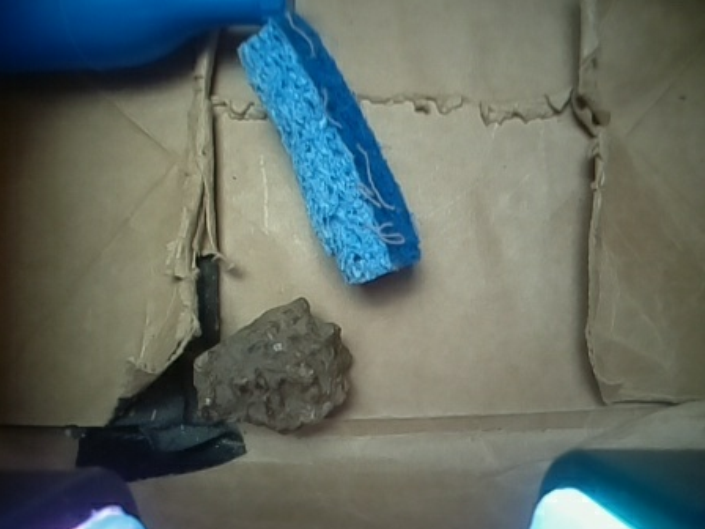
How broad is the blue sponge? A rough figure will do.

0.02 m

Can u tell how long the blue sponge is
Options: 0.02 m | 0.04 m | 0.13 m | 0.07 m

0.07 m

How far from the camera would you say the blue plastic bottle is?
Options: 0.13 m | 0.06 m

0.13 m

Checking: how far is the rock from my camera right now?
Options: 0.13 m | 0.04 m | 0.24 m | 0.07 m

0.13 m

